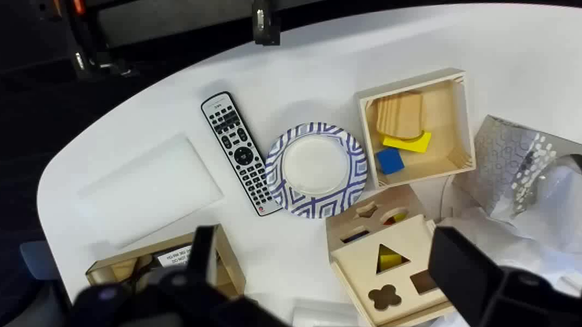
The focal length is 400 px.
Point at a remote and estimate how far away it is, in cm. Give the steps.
Position in the image: (221, 111)
Edges: (213, 96), (273, 212)
Apparent size = sqrt((273 - 213)^2 + (212 - 96)^2) = 131 px
True size: about 20.4 cm
Depth = focal length * true size / apparent size = 400 * 20.4 / 131 = 62.3 cm
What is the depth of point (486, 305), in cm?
12.6
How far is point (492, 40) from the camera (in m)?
0.530
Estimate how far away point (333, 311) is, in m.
0.714
